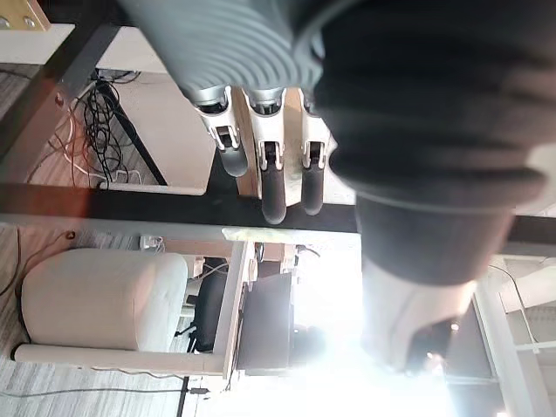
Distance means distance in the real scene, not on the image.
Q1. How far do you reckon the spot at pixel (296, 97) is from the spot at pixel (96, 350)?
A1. 97.4 cm

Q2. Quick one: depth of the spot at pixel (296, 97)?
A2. 11.2 cm

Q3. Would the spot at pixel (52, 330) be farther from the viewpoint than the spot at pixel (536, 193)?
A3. yes

